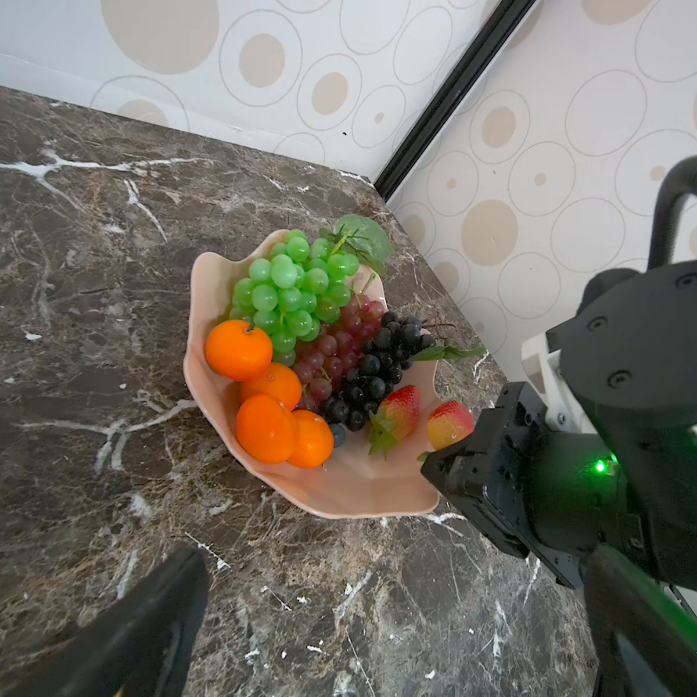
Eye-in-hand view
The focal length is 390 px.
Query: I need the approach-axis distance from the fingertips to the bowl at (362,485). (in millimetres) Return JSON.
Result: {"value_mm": 166}
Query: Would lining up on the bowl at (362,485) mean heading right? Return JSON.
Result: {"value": false}
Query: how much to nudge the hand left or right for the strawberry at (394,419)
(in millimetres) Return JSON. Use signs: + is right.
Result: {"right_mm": 2}
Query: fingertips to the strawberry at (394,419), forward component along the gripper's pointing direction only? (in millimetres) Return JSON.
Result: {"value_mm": 211}
